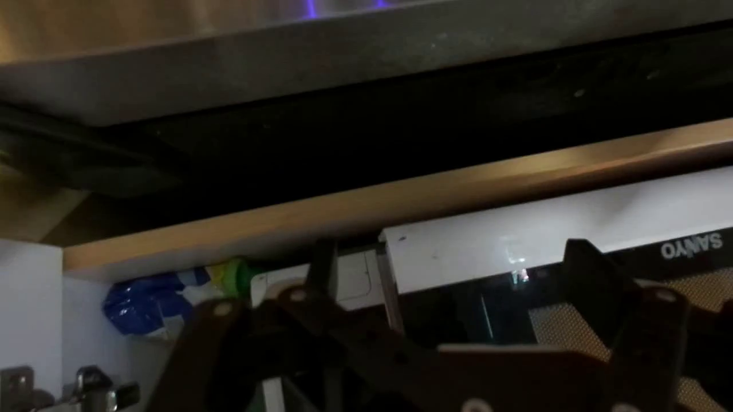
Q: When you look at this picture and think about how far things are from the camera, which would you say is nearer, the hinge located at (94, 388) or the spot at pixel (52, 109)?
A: It looks like the spot at pixel (52, 109) is nearer.
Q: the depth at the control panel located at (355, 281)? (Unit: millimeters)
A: Roughly 302 mm from the viewpoint.
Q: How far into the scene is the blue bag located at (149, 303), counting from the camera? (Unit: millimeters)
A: That's 330 mm.
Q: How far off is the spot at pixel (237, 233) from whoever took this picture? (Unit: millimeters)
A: The spot at pixel (237, 233) sits about 282 mm away.
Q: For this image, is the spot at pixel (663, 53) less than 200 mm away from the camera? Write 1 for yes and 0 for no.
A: 0
